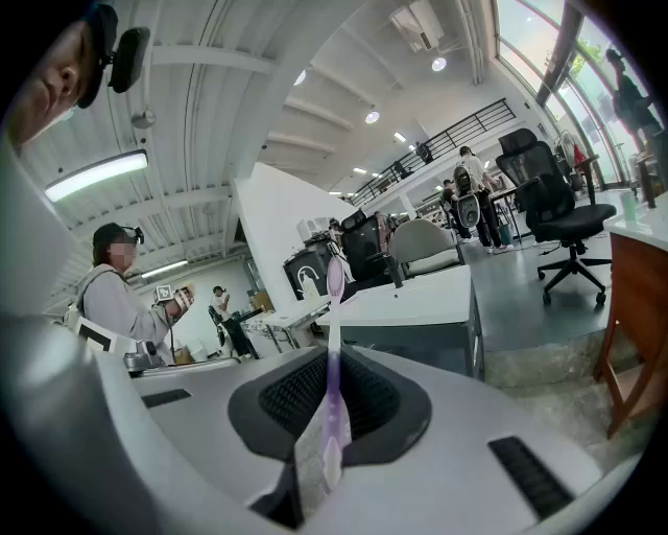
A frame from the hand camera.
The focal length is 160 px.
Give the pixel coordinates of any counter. x=418, y=304
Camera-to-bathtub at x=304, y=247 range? No bathtub in view, so I can't say.
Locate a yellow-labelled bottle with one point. I don't see any yellow-labelled bottle in this image.
